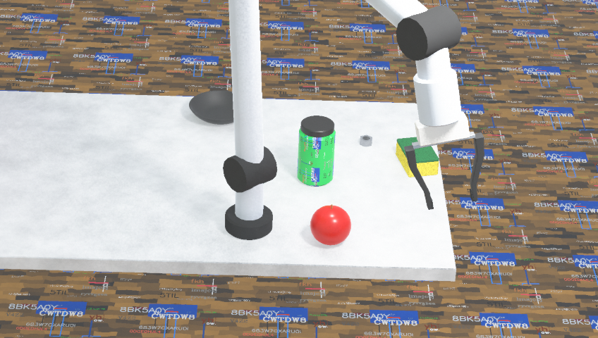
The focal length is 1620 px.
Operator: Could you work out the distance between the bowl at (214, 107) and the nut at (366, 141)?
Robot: 0.36 metres
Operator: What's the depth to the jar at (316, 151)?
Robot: 3.27 metres
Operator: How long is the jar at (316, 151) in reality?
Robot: 0.14 metres
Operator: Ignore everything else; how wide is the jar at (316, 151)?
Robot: 0.07 metres
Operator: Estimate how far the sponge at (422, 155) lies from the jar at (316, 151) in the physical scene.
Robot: 0.24 metres
